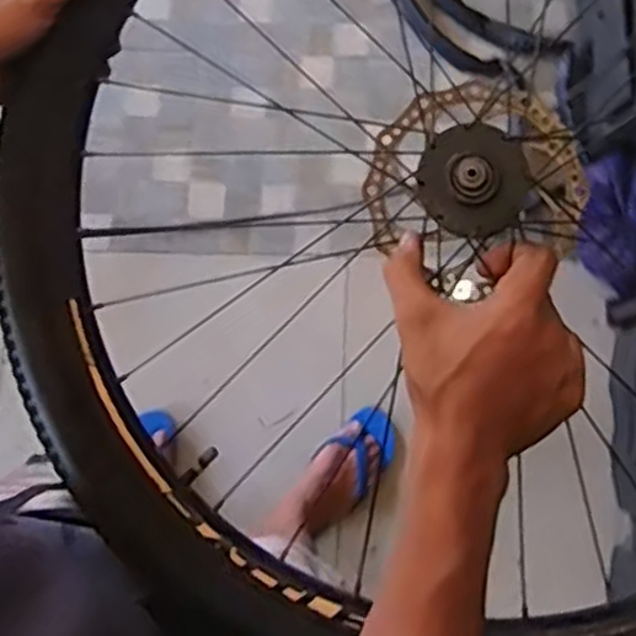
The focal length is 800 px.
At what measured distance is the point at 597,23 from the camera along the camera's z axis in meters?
1.309

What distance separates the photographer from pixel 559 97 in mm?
1441

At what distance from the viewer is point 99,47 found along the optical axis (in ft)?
1.784

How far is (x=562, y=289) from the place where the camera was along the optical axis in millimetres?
1497

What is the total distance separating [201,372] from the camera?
1487 mm

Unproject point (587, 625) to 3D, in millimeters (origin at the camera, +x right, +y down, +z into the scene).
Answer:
(164, 179, 496)

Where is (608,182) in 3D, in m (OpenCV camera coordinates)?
(0.514, -0.240, 1.333)

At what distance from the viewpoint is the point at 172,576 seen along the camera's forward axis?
530 millimetres

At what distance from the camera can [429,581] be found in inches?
17.23

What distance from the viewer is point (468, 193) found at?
18.10 inches

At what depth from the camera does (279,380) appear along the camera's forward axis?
149.2 cm

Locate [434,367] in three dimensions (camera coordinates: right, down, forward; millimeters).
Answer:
(67, 24, 445)

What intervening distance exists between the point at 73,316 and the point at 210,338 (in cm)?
92.8
